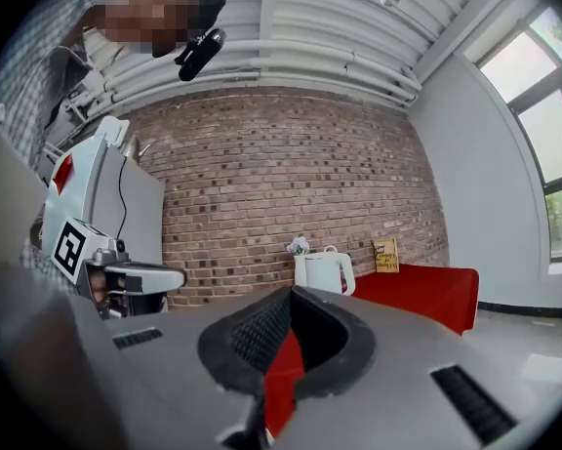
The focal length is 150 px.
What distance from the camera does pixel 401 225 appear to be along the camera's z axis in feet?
3.419

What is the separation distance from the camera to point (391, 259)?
2.834 feet

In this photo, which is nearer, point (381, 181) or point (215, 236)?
point (215, 236)

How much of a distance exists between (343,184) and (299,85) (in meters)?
1.156

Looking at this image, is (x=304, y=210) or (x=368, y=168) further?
(x=368, y=168)

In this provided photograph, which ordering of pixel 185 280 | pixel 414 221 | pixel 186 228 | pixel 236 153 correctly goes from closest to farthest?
pixel 185 280 → pixel 186 228 → pixel 236 153 → pixel 414 221

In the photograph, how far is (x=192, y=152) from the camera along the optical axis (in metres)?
0.952

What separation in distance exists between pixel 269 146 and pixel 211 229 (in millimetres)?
720

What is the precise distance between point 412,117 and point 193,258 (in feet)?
9.302

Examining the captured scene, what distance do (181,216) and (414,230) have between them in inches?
74.61

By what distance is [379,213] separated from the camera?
1.033 metres

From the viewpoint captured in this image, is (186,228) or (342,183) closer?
(186,228)

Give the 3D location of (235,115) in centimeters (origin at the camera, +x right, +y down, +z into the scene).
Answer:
(-39.2, -90.0, 102.2)

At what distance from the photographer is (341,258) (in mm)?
510

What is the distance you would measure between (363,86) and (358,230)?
1575 millimetres

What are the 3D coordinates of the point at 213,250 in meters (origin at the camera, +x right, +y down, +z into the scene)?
(-0.432, 0.164, 0.897)

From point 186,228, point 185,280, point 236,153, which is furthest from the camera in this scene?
point 236,153

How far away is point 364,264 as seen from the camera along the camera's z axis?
971mm

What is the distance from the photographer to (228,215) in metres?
0.930

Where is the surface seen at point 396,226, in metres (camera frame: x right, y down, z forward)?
(0.974, 0.028, 1.036)

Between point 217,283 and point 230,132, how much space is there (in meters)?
1.095

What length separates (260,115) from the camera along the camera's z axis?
1042 millimetres

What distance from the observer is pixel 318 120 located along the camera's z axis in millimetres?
1090
